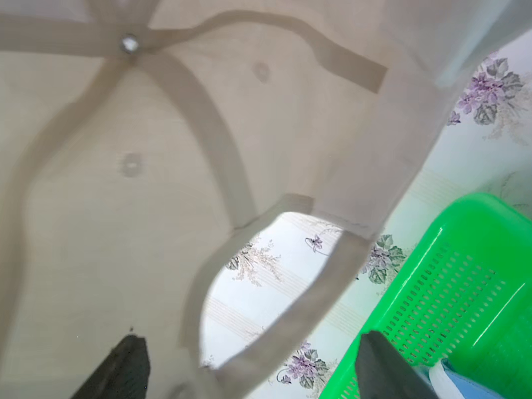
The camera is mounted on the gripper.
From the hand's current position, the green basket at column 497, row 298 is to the right.
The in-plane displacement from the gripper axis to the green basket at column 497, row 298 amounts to 10.0 in right and 7.6 in down.
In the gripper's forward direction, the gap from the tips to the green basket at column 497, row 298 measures 7.4 in.
